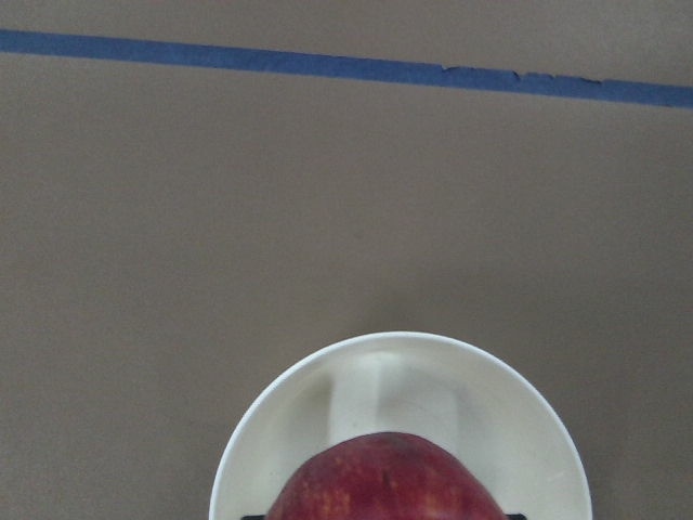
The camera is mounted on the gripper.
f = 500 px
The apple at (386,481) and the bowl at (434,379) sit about 7 cm from each other.
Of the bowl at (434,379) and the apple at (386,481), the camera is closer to the apple.
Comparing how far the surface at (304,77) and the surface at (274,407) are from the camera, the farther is the surface at (304,77).
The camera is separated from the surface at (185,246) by 21 cm.
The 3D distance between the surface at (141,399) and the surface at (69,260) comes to 6 cm.
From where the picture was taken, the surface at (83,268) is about 21 cm away.
